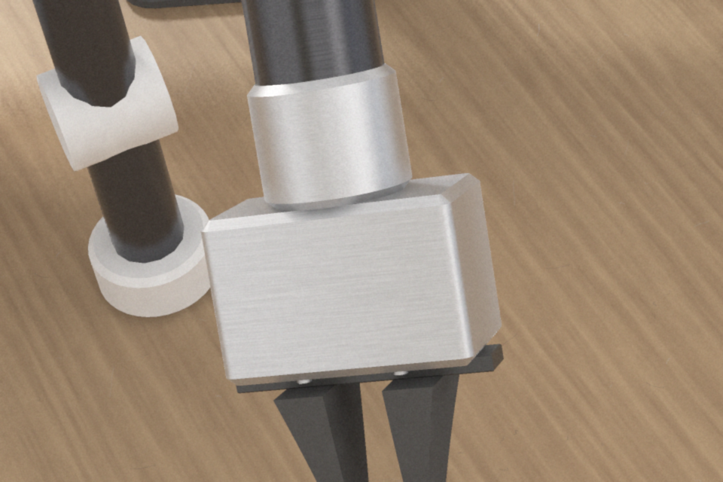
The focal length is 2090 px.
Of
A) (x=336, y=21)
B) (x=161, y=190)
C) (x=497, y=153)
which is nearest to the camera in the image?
(x=336, y=21)

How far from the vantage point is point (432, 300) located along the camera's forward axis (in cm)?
67.8

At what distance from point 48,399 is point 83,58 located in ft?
0.725

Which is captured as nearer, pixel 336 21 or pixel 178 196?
pixel 336 21

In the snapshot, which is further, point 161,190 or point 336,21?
point 161,190

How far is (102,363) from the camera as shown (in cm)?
122.2

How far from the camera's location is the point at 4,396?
3.985ft

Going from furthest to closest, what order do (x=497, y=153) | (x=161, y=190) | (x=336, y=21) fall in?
(x=497, y=153)
(x=161, y=190)
(x=336, y=21)

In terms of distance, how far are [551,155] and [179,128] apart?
241mm

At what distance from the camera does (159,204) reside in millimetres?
1194

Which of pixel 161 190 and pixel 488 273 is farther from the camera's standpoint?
pixel 161 190

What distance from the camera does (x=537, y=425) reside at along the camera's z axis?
1153 millimetres

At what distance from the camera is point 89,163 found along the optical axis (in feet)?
3.760

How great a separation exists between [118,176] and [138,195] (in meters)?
0.020

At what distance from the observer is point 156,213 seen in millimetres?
1196

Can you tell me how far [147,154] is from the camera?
1165 mm

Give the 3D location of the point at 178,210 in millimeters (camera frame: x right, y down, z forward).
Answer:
(-107, -18, 1223)

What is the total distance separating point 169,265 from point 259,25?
0.548 meters

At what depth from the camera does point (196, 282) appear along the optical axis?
123.0 cm

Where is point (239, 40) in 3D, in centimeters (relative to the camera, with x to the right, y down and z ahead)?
(-8.1, -13.3, 138.8)

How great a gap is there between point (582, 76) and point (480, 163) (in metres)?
0.096

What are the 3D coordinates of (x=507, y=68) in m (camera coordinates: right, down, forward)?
(0.093, -0.111, 1.339)

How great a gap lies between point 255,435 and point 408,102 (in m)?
0.267
